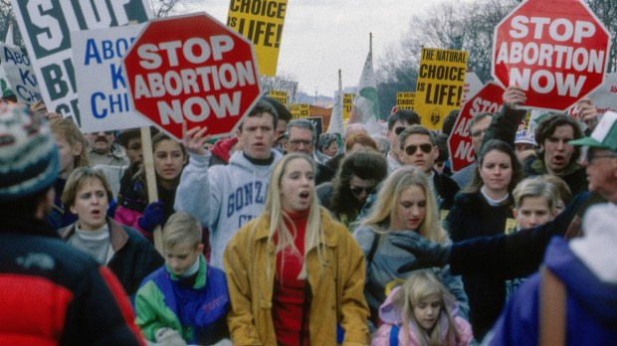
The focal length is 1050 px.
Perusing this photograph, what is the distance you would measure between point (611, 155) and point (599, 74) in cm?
390

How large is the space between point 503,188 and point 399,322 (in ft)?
5.84

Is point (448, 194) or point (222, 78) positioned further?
point (448, 194)

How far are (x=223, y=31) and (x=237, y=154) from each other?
0.77 m

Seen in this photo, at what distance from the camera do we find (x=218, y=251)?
6168 millimetres

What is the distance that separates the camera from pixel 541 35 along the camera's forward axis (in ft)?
24.3

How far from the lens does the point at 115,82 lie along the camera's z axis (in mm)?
7219

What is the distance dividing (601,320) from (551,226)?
2.10 meters

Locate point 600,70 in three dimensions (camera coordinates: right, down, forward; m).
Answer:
(2.01, -0.71, 7.23)

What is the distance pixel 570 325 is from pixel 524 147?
24.3ft

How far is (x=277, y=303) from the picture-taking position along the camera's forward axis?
5191 mm

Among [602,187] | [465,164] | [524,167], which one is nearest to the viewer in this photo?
[602,187]

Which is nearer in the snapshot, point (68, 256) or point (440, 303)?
point (68, 256)

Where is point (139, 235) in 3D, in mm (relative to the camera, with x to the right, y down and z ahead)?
(-958, 353, 5973)

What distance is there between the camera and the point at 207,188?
5.91 metres

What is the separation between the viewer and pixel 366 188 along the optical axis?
22.4 ft

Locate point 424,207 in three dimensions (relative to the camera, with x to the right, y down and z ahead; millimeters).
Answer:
(637, 189, 5777)

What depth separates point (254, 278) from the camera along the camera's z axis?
5.19m

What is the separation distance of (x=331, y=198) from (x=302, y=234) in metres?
1.58

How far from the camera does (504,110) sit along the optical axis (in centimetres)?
722

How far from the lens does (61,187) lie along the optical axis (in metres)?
6.88

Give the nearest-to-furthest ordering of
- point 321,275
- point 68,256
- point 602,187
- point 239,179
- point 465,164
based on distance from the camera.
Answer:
point 68,256
point 602,187
point 321,275
point 239,179
point 465,164

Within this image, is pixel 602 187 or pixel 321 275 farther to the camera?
pixel 321 275
